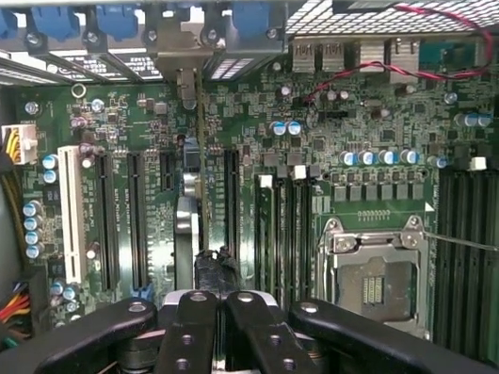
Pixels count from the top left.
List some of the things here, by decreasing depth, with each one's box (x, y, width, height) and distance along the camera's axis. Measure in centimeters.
1. black memory slot: [433, 171, 23, 177], 25.2 cm
2. black memory slot: [463, 174, 22, 184], 24.7 cm
3. black expansion slot: [433, 170, 66, 191], 24.6 cm
4. black memory slot: [284, 178, 17, 128], 24.6 cm
5. black memory slot: [450, 173, 21, 179], 24.4 cm
6. blue plastic clip: [131, 284, 23, 18], 24.2 cm
7. black memory slot: [298, 180, 15, 119], 24.1 cm
8. green motherboard: [15, 59, 484, 302], 24.1 cm
9. black expansion slot: [94, 154, 26, 136], 23.9 cm
10. black memory slot: [224, 150, 16, 111], 23.8 cm
11. black expansion slot: [159, 151, 16, 40], 23.5 cm
12. black memory slot: [127, 153, 22, 136], 23.5 cm
13. white PCI slot: [57, 146, 30, 138], 22.6 cm
14. white power connector: [1, 123, 37, 42], 21.7 cm
15. blue plastic clip: [232, 1, 38, 38], 11.6 cm
16. blue plastic clip: [96, 5, 42, 36], 11.5 cm
17. blue plastic clip: [31, 7, 49, 34], 11.4 cm

